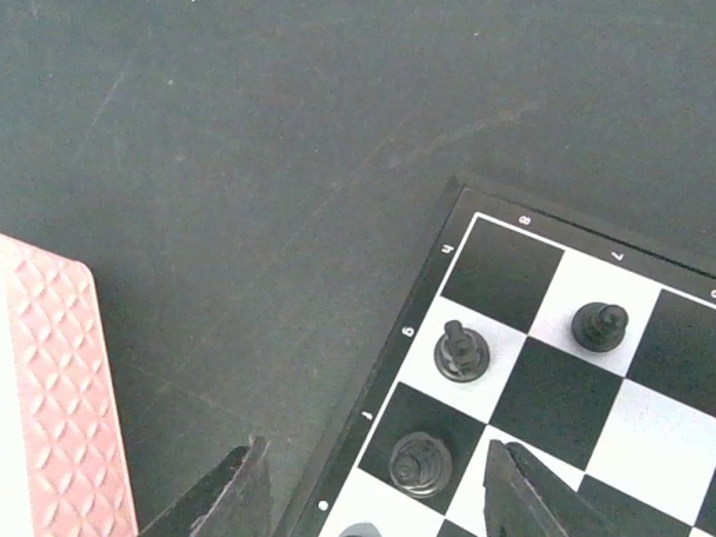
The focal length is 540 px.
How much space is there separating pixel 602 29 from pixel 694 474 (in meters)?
0.167

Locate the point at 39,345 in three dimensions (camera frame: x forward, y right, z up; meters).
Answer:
(0.187, -0.111, -0.027)

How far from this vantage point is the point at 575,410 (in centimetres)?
16.5

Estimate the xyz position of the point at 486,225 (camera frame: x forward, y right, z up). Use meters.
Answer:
(0.187, 0.044, 0.015)

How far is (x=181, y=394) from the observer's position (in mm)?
211

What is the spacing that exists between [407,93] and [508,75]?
4.1cm

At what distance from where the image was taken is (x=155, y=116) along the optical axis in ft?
0.826

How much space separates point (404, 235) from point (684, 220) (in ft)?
0.326

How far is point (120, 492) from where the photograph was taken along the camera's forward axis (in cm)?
19.8

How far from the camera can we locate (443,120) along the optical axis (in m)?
0.220

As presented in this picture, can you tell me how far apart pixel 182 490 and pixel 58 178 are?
0.156 m

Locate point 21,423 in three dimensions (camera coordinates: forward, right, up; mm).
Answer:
(167, -106, -48)

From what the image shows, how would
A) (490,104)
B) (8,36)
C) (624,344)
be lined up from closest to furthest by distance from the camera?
(624,344) → (490,104) → (8,36)

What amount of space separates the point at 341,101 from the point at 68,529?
7.38 inches

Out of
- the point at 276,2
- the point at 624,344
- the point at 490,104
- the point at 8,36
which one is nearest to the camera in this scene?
the point at 624,344

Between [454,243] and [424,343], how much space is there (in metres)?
0.036

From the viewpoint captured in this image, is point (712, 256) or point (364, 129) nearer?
point (712, 256)

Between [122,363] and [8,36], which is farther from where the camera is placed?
[8,36]

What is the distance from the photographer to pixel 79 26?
0.279 metres

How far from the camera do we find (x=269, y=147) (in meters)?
0.234

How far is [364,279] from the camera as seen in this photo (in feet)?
0.683

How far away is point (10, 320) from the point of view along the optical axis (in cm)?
17.9

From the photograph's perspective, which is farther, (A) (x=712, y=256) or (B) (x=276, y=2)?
(B) (x=276, y=2)
